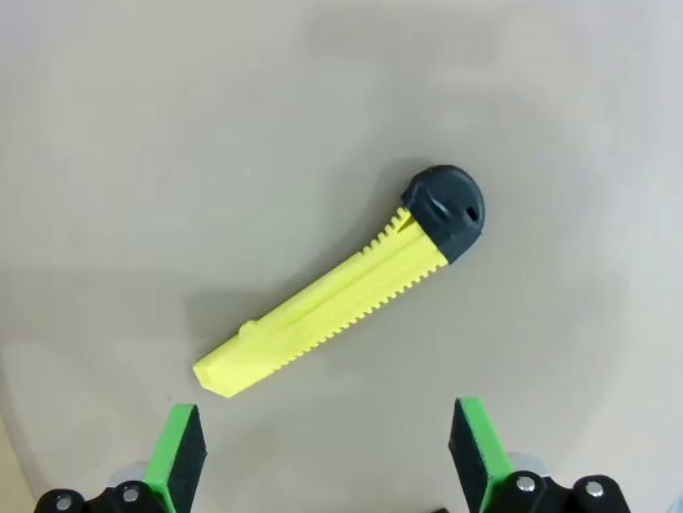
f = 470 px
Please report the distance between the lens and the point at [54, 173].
17.2 centimetres
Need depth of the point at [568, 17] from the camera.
17.3 centimetres
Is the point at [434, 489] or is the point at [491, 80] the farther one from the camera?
the point at [434, 489]
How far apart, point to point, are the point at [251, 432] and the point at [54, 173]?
15.3 centimetres
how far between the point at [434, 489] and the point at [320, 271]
14.7 centimetres
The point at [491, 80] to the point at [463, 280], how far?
8.8 centimetres
